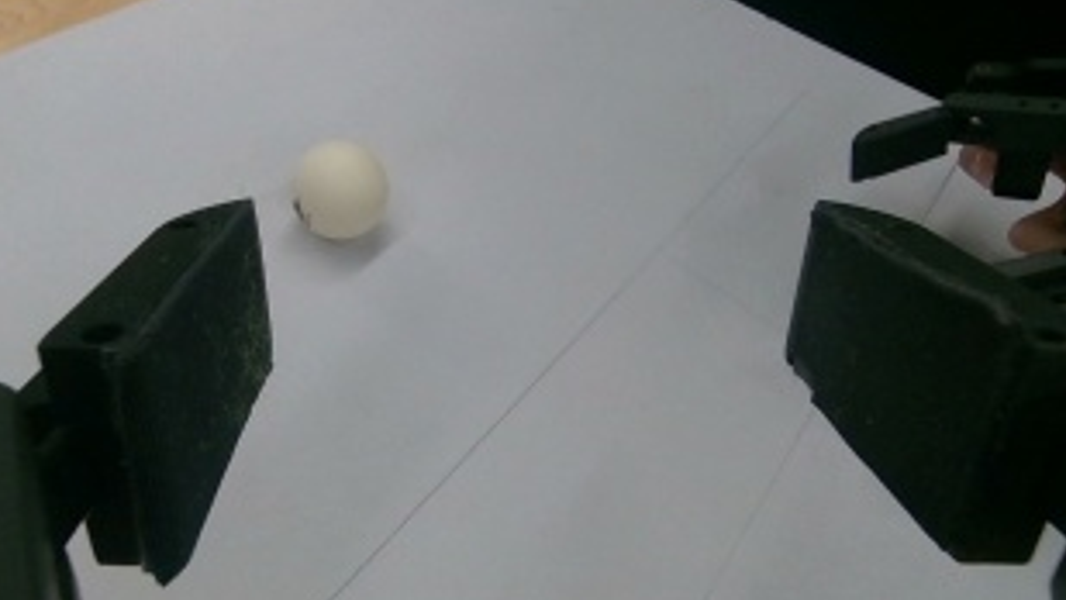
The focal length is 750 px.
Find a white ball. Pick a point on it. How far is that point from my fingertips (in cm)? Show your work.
Where the fingertips would meet: pixel (515, 281), depth ~ 10.8 cm
White ball: pixel (343, 187), depth ~ 29.2 cm
Forward = object depth - fingertip depth = 29.2 - 10.8 = 18.4 cm
Right of the fingertips ~ -5.9 cm
Down from the fingertips ~ -4.5 cm
Straight-line distance = sqrt(forward**2 + right**2 + down**2) = sqrt(18.4**2 + (-5.9)**2 + (-4.5)**2) = 19.8 cm
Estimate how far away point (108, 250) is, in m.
0.298
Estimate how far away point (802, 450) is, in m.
0.291
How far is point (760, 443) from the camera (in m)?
0.290
